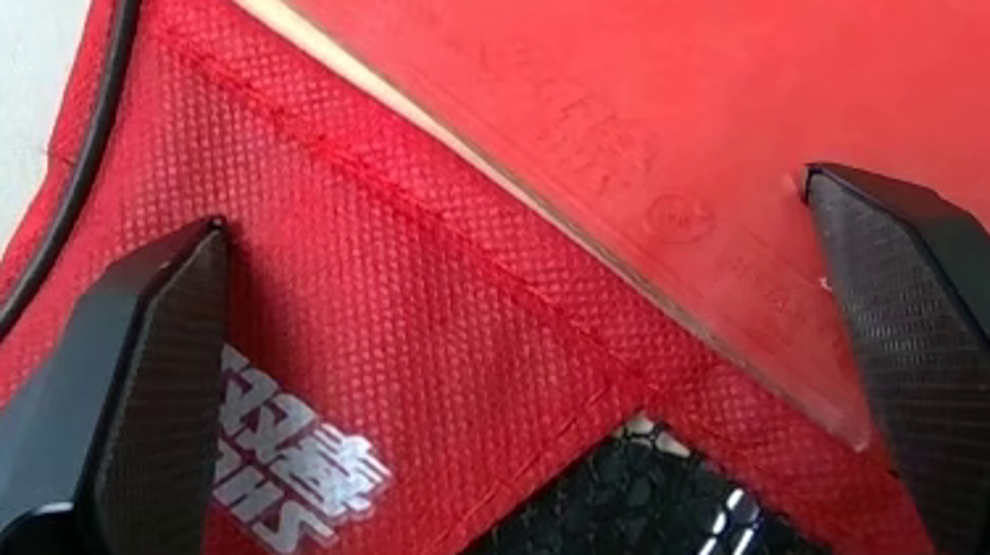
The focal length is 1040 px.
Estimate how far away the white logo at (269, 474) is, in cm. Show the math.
Physical size ~ 1.8 cm
Endpoints: (237, 523), (312, 411)
Size in pixels = sqrt((312 - 237)**2 + (523 - 411)**2) = 135 px
Depth = focal length * physical size / size in pixels = 1040 * 1.8 / 135 = 13.9 cm
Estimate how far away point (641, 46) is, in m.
0.158
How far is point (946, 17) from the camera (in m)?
0.160
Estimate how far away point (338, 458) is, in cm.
14.2
